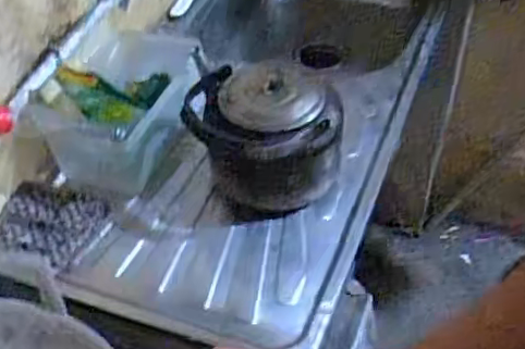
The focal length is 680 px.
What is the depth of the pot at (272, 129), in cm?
84.8
